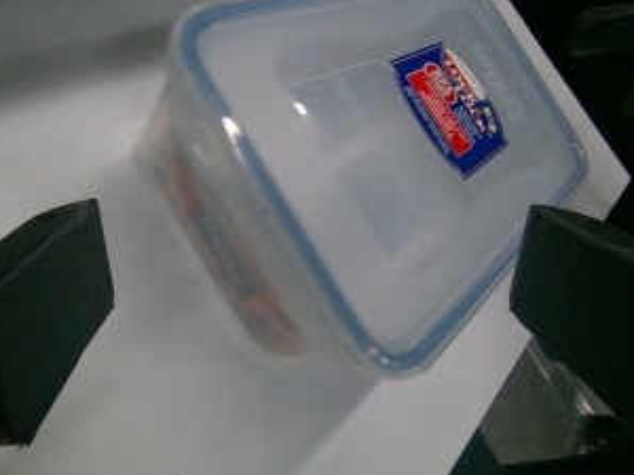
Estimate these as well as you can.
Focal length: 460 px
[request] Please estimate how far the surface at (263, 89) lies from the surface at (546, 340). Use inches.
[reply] about 3.8in
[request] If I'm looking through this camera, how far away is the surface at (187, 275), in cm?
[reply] about 17.4cm
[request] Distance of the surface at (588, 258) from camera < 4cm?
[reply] nope
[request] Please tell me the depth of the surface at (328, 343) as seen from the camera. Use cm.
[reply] about 12.9cm
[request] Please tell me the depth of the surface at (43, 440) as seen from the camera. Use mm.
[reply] about 130mm
